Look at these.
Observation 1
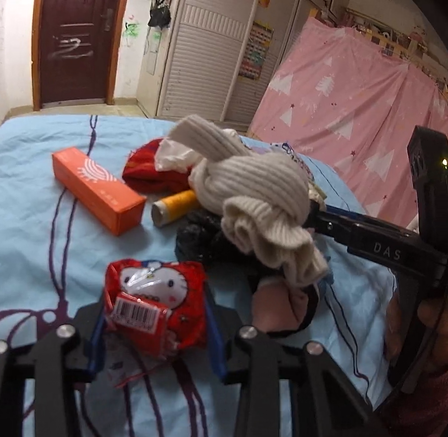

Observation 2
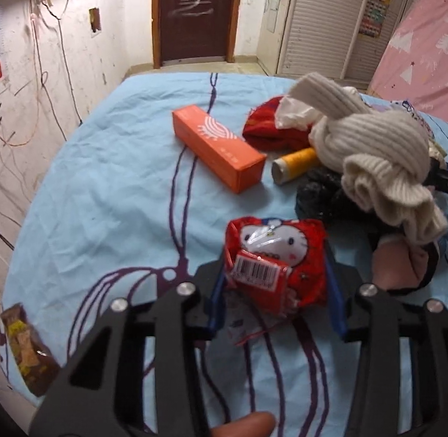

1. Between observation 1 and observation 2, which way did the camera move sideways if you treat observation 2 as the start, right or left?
Right.
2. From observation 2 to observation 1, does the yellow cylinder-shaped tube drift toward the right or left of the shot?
Left.
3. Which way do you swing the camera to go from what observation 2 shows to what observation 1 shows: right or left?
Right.
